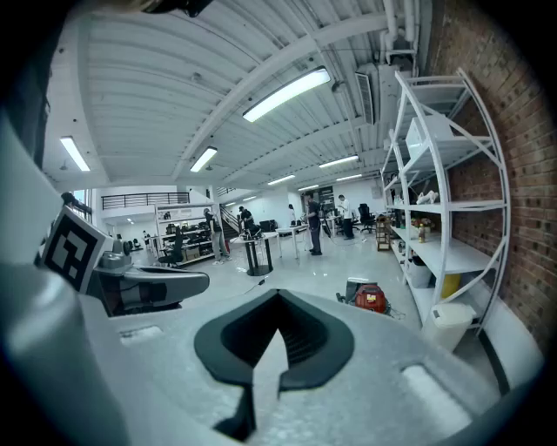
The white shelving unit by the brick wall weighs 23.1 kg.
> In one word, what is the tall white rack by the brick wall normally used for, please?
Storage
> Which sits further from the lens, point (225, 163) or point (352, 294)?
point (225, 163)
> how much deeper in the frame is point (159, 251) than point (218, 109)
[metres]
1.25 m
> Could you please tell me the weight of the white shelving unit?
It weighs 23.1 kg.
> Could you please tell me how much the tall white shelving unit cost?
I'm sorry, but the price of the shelving unit can't be told from this photo.
> Which of these two is further from the camera: the spot at (370, 299), point (360, 269)?
point (360, 269)
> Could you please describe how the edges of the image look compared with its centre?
The picture has a wide fisheye look, with the corners darkened to black.
> Is point (352, 283) nearer than 2 m to the camera or not? Write 1 for yes and 0 for no.
1
